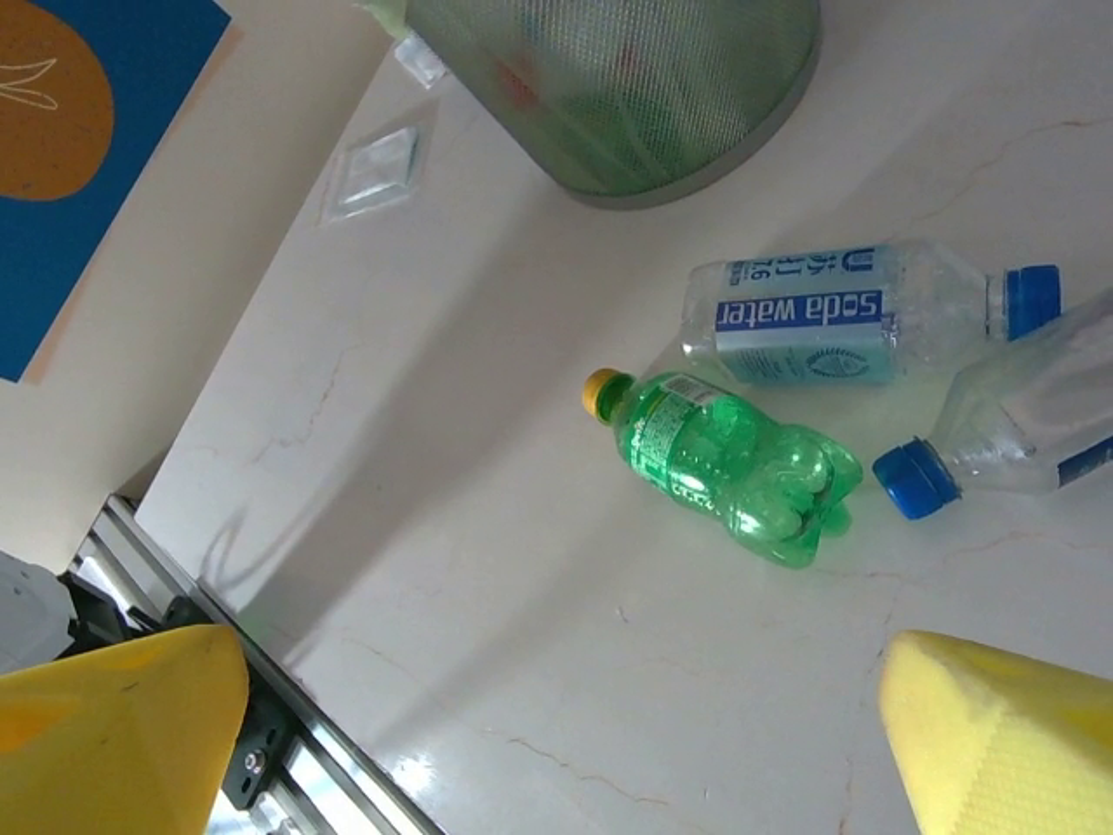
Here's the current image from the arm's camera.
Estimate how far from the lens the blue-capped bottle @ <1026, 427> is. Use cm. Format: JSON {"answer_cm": 25.8}
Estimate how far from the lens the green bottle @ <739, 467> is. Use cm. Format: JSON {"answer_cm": 30.3}
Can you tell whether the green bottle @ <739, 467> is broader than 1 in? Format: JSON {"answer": true}
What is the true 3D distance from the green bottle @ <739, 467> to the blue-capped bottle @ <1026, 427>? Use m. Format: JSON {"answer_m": 0.109}
